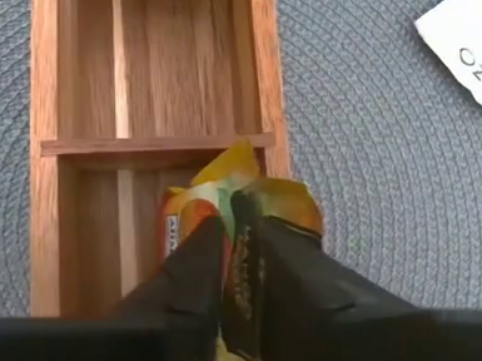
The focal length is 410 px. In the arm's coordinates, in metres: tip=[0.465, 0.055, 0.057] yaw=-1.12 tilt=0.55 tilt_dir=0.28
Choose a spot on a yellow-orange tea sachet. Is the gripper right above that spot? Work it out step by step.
Yellow-orange tea sachet: pixel (232, 188)
Spot straight below the gripper: (212, 236)
Error right in the image ~ -0.003 m
Error up in the image ~ 0.012 m
Image right, in the arm's axes = (cos(yaw), sin(yaw)) = (cos(-1.12), sin(-1.12)) = (0.436, -0.900)
Image up, in the arm's axes = (-sin(yaw), cos(yaw)) = (0.900, 0.436)
Move = error right * image right + error up * image up = -0.003 * (0.436, -0.900) + 0.012 * (0.900, 0.436) = (0.009, 0.008) m
New position = tip + move = (0.465, 0.055) + (0.009, 0.008) = (0.474, 0.063) m
Length of the move = sqrt(0.009**2 + 0.008**2) = 0.012 m
Lined up (within 0.02 m)? 0.012 < 0.02, so yes
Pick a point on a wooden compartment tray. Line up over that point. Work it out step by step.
Wooden compartment tray: pixel (50, 87)
Spot straight below the gripper: (212, 236)
Error right in the image ~ -0.056 m
Error up in the image ~ 0.044 m
Image right, in the arm's axes = (cos(yaw), sin(yaw)) = (cos(-1.12), sin(-1.12)) = (0.436, -0.900)
Image up, in the arm's axes = (-sin(yaw), cos(yaw)) = (0.900, 0.436)
Move = error right * image right + error up * image up = -0.056 * (0.436, -0.900) + 0.044 * (0.900, 0.436) = (0.015, 0.070) m
New position = tip + move = (0.465, 0.055) + (0.015, 0.070) = (0.480, 0.125) m
Length of the move = sqrt(0.015**2 + 0.070**2) = 0.072 m
Lined up before the move (within 0.02 m)? 0.072 >= 0.02, so no
